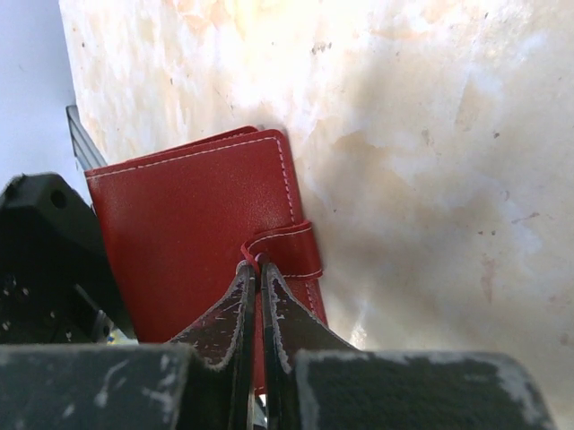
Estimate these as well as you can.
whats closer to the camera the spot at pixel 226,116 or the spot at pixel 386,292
the spot at pixel 386,292
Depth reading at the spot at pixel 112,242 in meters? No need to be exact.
0.15 m
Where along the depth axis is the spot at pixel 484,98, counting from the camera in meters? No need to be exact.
0.09 m
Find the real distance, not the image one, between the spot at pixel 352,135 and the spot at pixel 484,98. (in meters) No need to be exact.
0.04 m
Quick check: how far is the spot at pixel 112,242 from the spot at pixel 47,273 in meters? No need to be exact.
0.03 m
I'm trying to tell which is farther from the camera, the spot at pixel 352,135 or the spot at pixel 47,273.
the spot at pixel 47,273
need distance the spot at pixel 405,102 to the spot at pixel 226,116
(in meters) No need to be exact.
0.10 m
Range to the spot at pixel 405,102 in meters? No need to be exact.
0.10 m
